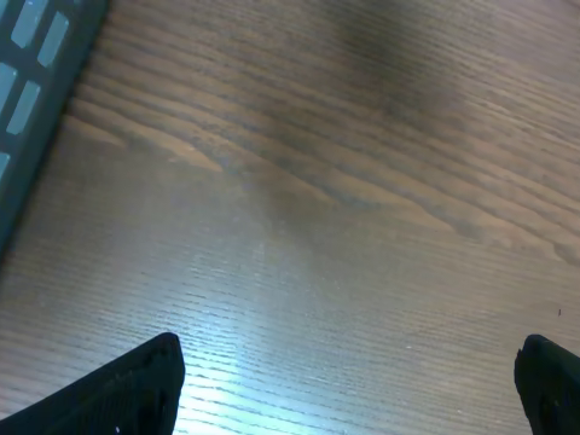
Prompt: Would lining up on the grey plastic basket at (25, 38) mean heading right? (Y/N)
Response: N

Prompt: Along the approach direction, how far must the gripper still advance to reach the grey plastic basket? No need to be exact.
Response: roughly 11cm

